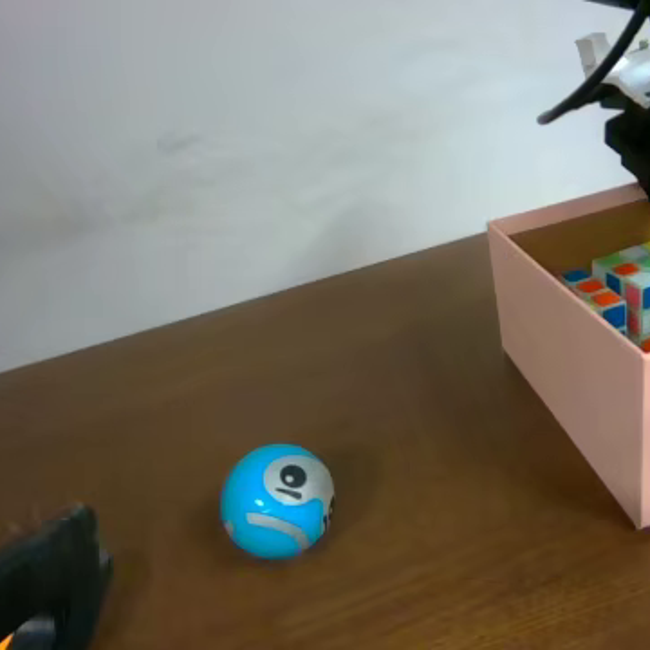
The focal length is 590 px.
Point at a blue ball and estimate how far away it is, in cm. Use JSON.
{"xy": [277, 488], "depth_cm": 28.5}
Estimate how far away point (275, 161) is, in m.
0.563
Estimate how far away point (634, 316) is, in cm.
37.2
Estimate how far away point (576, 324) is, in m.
0.281
